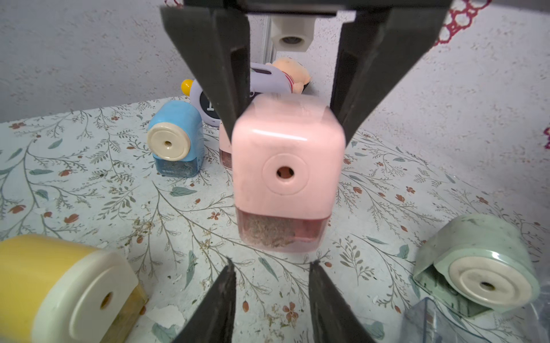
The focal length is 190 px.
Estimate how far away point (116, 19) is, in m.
0.386
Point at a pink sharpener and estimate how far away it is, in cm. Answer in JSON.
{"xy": [289, 139], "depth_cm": 7.3}
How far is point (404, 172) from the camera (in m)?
0.391
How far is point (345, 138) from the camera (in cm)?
8.2
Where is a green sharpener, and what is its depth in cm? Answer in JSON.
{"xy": [474, 269], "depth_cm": 16.5}
